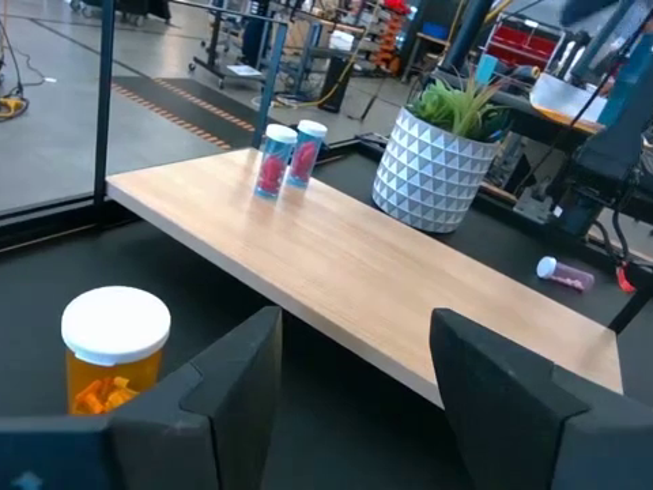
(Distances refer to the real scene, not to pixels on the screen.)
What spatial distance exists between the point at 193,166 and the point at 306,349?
0.206 metres

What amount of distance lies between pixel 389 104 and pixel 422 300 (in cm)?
258.9

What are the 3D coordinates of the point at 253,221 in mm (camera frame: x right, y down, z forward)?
(-61, -20, 366)

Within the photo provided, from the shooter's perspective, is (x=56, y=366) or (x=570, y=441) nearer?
(x=570, y=441)

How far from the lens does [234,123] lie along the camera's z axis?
2410mm

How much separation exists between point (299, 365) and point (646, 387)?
37.1 centimetres

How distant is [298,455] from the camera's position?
0.869 feet

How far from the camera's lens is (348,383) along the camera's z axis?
32.4 centimetres

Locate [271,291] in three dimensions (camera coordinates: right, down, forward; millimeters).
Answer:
(-38, 33, 305)

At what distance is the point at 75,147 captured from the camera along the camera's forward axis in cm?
185.3

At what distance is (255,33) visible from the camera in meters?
2.425

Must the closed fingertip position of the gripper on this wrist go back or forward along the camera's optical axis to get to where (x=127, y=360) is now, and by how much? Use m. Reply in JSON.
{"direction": "forward", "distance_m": 0.070}

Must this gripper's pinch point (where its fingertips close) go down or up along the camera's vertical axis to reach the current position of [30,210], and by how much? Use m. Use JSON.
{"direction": "up", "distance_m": 0.049}

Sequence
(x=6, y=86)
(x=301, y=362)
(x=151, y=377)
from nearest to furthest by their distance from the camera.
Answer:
(x=151, y=377)
(x=301, y=362)
(x=6, y=86)

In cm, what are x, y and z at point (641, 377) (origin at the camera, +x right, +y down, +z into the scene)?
(32.9, 13.9, 46.0)

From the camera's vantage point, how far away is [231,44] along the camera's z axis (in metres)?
2.746

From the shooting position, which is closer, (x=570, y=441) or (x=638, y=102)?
(x=570, y=441)

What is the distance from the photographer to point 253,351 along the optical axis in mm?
78

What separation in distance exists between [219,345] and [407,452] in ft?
0.816

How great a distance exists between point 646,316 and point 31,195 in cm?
174.1

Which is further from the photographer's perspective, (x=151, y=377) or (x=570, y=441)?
(x=151, y=377)

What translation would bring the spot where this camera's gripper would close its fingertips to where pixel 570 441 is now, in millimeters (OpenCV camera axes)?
(23, 5, -53)

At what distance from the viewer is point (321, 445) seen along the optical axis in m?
0.275

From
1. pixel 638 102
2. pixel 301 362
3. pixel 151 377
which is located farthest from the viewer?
pixel 638 102

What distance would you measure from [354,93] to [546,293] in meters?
2.432

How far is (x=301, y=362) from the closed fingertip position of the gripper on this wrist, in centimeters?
23.2

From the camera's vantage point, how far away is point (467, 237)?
622mm
